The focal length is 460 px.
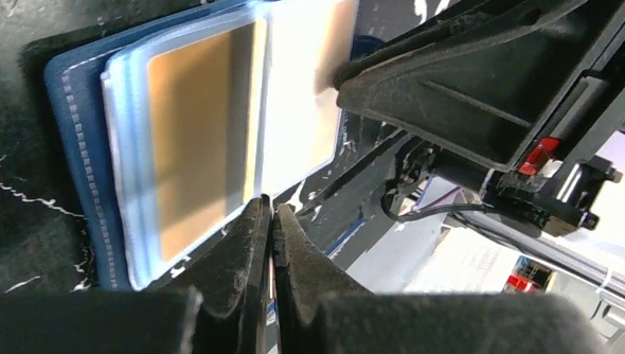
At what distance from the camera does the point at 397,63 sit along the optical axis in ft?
0.636

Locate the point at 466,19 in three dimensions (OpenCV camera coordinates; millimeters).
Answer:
(66, -68, 199)

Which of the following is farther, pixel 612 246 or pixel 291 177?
pixel 612 246

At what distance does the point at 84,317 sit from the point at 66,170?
0.116 metres

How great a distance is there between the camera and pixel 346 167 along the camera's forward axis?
12.60 inches

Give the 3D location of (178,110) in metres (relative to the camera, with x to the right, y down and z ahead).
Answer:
(-0.044, -0.022, 0.146)

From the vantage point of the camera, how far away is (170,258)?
0.579 feet

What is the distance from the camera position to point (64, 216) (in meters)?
0.140

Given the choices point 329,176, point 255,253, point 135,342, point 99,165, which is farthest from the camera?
point 329,176

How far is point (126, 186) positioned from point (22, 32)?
55 millimetres

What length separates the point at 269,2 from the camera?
0.166m

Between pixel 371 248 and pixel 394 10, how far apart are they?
265 millimetres

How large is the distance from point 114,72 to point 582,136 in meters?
0.177

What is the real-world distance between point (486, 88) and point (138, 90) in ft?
0.466

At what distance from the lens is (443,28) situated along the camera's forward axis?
0.655ft

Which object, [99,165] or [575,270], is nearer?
[99,165]

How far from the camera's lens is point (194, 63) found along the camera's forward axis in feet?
0.468

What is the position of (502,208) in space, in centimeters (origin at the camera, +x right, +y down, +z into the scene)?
(17.6, 2.8, 44.2)

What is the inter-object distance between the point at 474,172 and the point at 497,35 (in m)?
0.304

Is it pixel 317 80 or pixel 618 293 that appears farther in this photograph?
pixel 618 293

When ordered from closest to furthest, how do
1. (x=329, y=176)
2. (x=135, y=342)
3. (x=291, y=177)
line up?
(x=135, y=342) < (x=291, y=177) < (x=329, y=176)

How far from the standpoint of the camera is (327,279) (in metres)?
0.086

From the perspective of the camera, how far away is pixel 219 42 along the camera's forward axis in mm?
149
